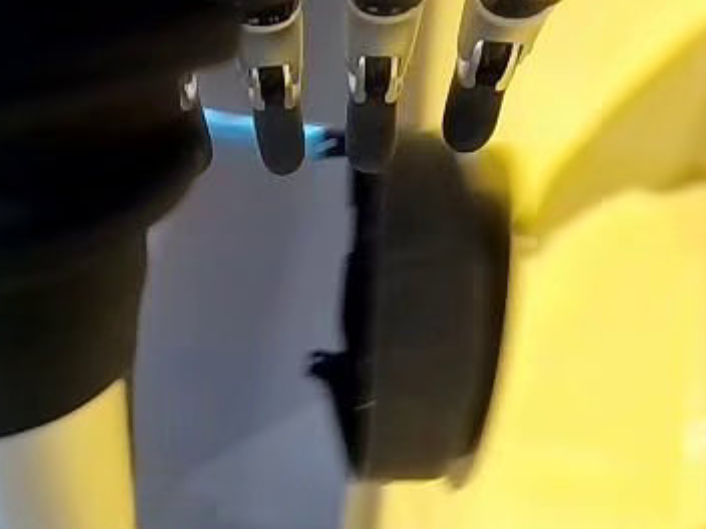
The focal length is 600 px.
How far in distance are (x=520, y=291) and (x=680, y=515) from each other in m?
0.117

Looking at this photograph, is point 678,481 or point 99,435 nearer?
point 99,435

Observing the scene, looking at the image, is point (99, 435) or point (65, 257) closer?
point (65, 257)

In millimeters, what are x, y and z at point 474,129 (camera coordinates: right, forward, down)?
(29, 148, -33)

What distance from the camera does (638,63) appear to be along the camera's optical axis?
19.9 cm

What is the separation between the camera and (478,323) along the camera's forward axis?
262mm

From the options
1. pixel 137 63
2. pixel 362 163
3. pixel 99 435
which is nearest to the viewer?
pixel 137 63

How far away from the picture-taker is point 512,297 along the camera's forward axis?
0.269 meters

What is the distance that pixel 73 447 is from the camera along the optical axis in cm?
8.0

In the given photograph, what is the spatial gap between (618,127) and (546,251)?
5.8cm

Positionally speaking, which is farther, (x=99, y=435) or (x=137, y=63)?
(x=99, y=435)

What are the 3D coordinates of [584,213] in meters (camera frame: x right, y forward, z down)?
(0.082, 0.220, -0.018)

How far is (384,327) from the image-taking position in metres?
0.256

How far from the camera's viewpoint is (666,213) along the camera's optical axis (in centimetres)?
17.7

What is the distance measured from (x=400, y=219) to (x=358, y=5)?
14.9 cm

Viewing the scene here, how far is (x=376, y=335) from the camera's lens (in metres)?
0.258

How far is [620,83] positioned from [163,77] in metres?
0.190

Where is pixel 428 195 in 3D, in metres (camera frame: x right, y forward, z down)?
(0.032, 0.265, -0.030)

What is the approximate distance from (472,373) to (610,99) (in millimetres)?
124

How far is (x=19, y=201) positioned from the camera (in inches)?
2.18

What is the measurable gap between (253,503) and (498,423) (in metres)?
0.537

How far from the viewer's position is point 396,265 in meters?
0.257

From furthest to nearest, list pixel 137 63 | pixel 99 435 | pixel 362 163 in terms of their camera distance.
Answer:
pixel 362 163, pixel 99 435, pixel 137 63
